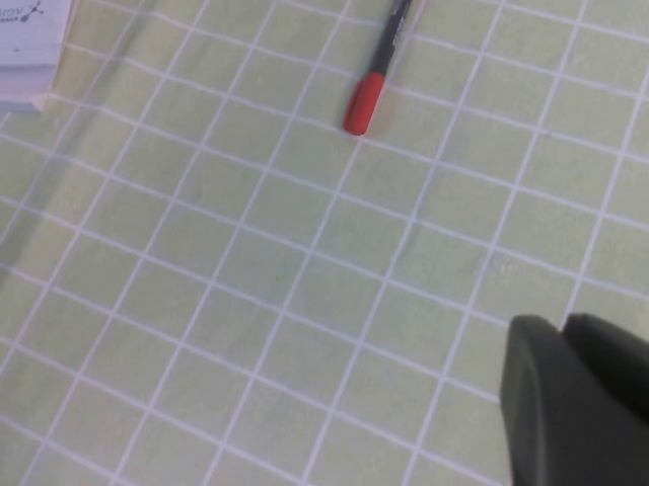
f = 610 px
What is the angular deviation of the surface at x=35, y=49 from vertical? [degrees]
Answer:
68
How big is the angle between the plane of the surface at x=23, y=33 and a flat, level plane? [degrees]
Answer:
8
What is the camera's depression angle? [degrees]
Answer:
70
